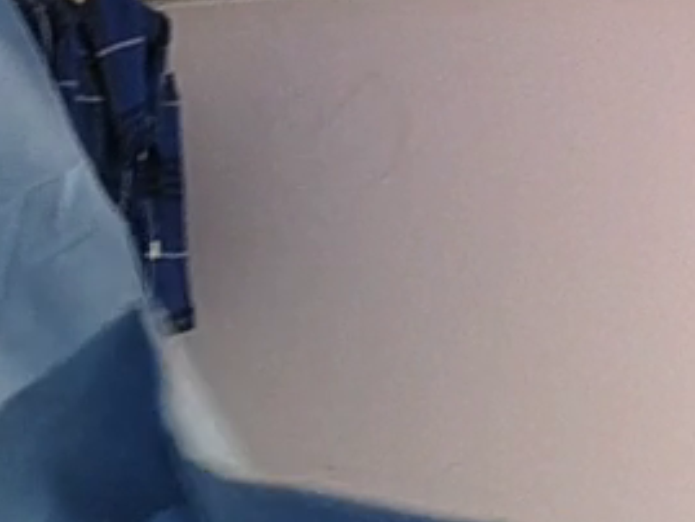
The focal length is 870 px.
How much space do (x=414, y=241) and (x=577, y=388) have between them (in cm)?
18.8

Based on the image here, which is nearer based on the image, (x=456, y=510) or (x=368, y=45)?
(x=456, y=510)

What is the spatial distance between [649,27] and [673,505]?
42.4cm

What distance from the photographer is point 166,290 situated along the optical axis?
630mm

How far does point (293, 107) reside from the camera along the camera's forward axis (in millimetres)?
784

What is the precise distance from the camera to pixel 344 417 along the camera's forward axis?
741 mm

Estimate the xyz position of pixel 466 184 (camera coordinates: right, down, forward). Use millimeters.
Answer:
(104, -67, 760)

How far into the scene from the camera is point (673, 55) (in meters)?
0.760

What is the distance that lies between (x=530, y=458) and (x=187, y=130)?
0.423 metres

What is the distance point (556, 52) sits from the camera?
2.524ft

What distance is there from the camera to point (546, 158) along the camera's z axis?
75.7 centimetres

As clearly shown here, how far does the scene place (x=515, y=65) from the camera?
2.530ft

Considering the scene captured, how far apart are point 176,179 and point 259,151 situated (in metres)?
0.124

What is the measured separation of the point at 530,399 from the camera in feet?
2.393

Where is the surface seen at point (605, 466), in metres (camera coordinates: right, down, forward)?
(0.225, 0.170, 0.715)

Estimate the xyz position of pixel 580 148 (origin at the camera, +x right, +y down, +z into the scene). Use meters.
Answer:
(0.207, -0.101, 0.756)

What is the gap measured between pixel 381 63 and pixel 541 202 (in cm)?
18.9

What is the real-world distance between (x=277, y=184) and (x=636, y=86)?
33.9 centimetres

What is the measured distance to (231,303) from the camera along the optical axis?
2.506 ft
